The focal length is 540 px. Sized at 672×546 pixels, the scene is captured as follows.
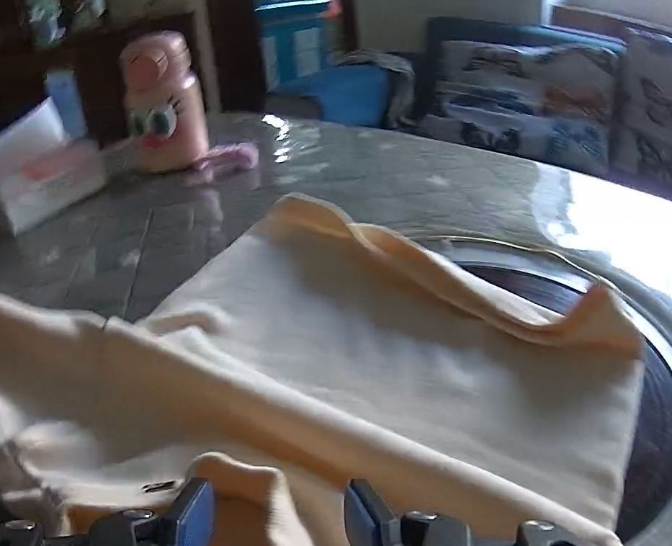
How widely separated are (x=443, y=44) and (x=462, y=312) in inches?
66.58

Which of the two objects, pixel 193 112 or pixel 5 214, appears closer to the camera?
pixel 5 214

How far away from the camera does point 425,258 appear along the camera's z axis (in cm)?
31.7

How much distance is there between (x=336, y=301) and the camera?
323mm

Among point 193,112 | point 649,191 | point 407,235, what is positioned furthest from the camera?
point 649,191

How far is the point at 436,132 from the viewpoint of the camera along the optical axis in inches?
62.78

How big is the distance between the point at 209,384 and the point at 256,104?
2.828m

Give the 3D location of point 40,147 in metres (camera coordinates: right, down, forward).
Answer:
(-0.308, -0.147, 0.501)

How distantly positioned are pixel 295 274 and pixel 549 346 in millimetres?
165

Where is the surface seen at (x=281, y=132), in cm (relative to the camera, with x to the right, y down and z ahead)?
(-6.2, -17.2, 63.5)

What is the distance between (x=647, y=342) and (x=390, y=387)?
0.167 metres

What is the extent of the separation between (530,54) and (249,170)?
139.2cm

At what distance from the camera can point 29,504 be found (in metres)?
0.166

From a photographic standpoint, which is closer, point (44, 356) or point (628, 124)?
point (44, 356)

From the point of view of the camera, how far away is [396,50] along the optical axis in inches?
79.66

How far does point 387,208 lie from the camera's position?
1.431ft

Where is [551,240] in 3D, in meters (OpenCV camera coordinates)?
(0.165, -0.030, 0.388)

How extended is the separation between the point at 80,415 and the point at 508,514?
188mm

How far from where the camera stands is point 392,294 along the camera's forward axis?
0.324 metres

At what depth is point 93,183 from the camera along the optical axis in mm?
524

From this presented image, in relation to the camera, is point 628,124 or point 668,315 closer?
point 668,315

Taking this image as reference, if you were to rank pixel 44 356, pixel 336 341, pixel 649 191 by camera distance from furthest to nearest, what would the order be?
pixel 649 191 → pixel 336 341 → pixel 44 356

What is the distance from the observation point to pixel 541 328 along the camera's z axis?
27.5cm
